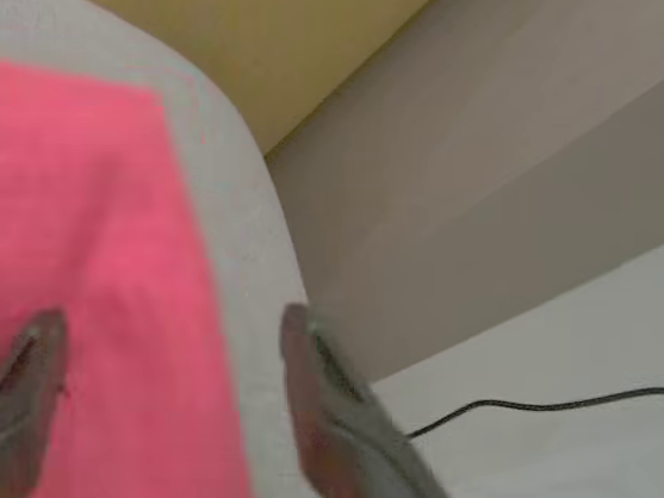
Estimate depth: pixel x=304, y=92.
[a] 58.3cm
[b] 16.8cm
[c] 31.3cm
a
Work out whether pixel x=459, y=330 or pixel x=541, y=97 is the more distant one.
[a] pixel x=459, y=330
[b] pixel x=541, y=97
a
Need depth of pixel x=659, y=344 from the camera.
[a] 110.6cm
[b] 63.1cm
b
